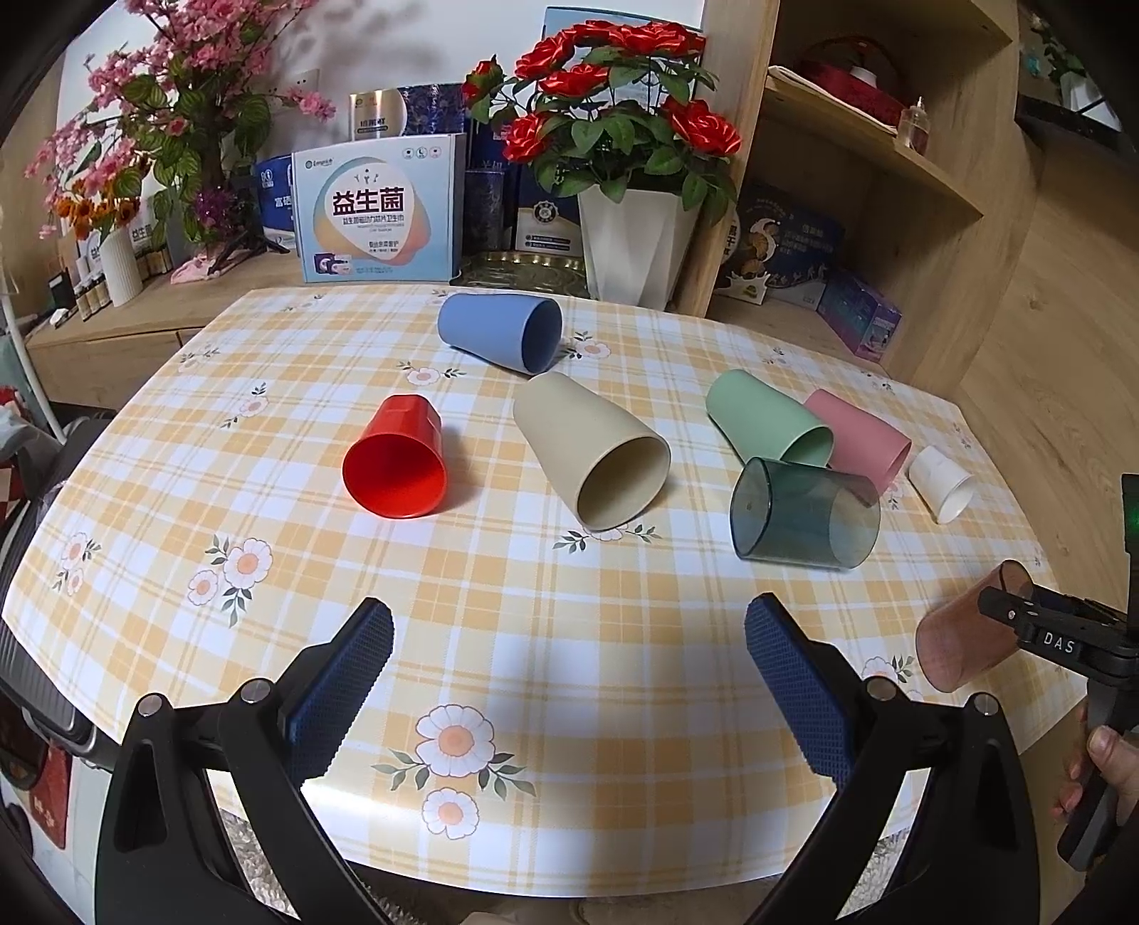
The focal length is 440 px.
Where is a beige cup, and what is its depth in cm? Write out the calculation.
Position in the image: (626, 470)
Edge pixels: (538, 376), (644, 508)
Size in pixels = √((644 − 538)² + (508 − 376)²) = 169 px
Actual size ≈ 11.8 cm
Depth = focal length × actual size ÷ size in pixels = 440 × 11.8 ÷ 169 = 30.7 cm
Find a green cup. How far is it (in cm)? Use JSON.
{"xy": [765, 422], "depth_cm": 30.2}
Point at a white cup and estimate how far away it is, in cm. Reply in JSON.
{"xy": [939, 479], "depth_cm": 31.8}
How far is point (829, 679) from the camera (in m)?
0.07
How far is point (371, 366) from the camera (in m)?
0.38
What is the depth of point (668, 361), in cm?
45.0
